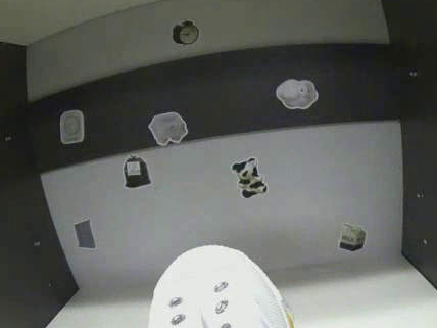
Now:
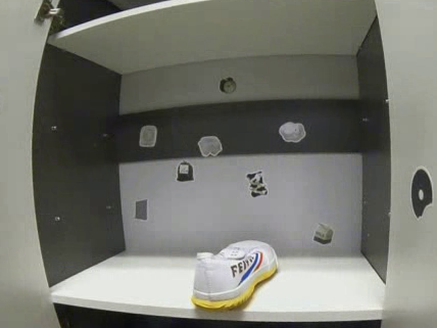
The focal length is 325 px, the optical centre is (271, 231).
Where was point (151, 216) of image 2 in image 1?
[100, 241]
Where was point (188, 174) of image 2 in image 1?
[141, 175]
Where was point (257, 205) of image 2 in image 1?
[252, 208]
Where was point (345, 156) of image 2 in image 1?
[377, 126]
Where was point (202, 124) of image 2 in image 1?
[152, 96]
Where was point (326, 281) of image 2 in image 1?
out of view
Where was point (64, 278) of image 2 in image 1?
out of view
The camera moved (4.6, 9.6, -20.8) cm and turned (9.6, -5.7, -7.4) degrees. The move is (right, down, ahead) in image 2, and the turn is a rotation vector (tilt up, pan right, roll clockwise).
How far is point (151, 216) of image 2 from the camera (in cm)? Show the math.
Same point in image 1: (100, 241)
Lens distortion: too large to triangulate
Depth ≈ 64.7 cm
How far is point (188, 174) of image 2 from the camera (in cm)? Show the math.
Same point in image 1: (141, 175)
Lens distortion: too large to triangulate
Depth ≈ 62.4 cm
